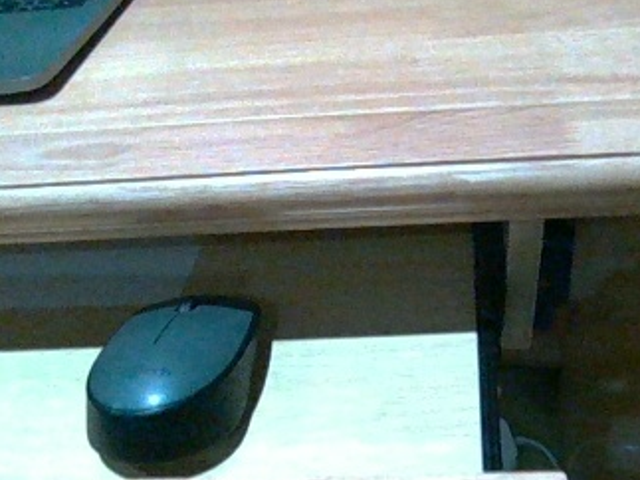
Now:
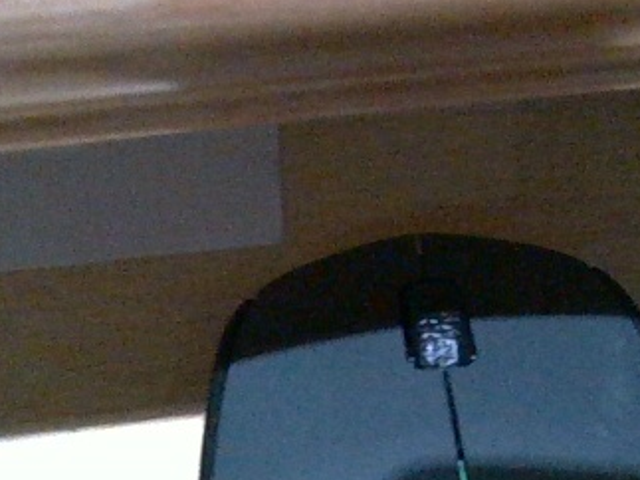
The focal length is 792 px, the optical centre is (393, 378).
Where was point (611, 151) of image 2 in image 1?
[299, 284]
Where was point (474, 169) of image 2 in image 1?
[247, 287]
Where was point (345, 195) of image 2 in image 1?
[199, 292]
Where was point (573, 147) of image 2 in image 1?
[286, 282]
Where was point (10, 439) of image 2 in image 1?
[63, 351]
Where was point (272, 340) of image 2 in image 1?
[141, 312]
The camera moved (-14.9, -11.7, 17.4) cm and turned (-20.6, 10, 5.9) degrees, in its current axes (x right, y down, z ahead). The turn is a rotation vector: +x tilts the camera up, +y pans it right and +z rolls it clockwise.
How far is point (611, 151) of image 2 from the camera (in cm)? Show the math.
In image 1: (299, 284)
Lens distortion: small
With the camera's turn undone = (299, 284) rotated by (20.6, -10, -5.9) degrees = (106, -23)
Parallax in x = 106 - 611 = -505 px
Pixels from centre = 106 - 393 = -287 px
Depth = (focal length · move right - pixels from centre · move ahead) / parallax = (792 · (-14.9) - (-287) · 17.4) / (-505) = (-11800.8 - (-4993.8)) / (-505) = -6807 / (-505) = 13.5 cm
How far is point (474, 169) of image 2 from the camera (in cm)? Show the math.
In image 1: (247, 287)
Lens distortion: small
With the camera's turn undone = (247, 287) rotated by (20.6, -10, -5.9) degrees = (43, -15)
Parallax in x = 43 - 474 = -431 px
Pixels from centre = 43 - 393 = -350 px
Depth = (focal length · move right - pixels from centre · move ahead) / parallax = (792 · (-14.9) - (-350) · 17.4) / (-431) = (-11800.8 - (-6090)) / (-431) = -5710.8 / (-431) = 13.3 cm
